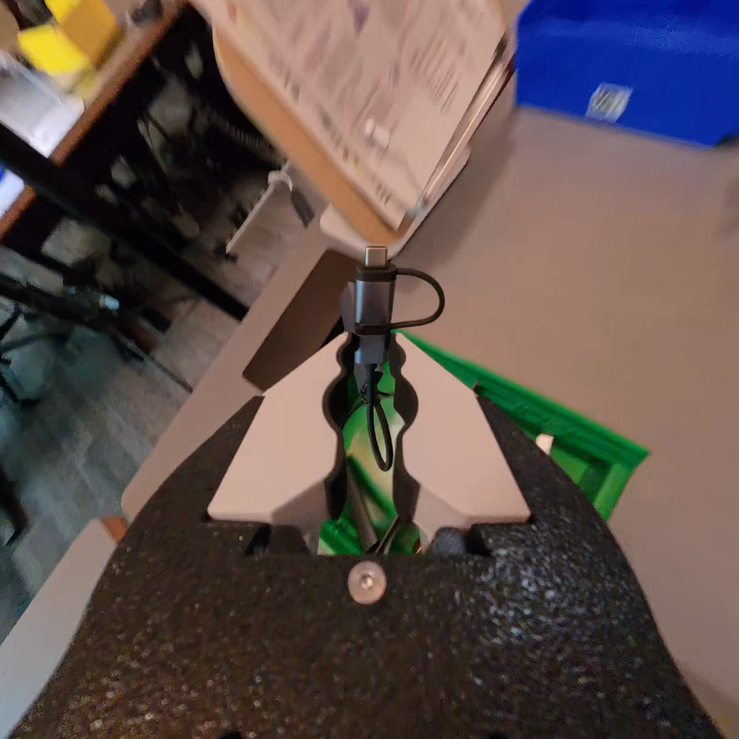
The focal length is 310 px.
Along the camera's viewing axis, the grey USB-C plug at (373, 308) is 0.132m out.
Along the camera's viewing axis, the blue bin at (627, 68) is 0.361m out.
Along the camera's viewing axis, the spot at (141, 323) is 1.678m out.
Along the camera's viewing axis, the spot at (216, 201) is 1.785m out.
Along the camera's viewing axis, the spot at (499, 188) is 0.450m out.
Along the camera's viewing axis, the spot at (308, 57) is 0.262m out.
The depth of the spot at (657, 572) is 0.285m.
The depth at the spot at (180, 452) is 0.482m.
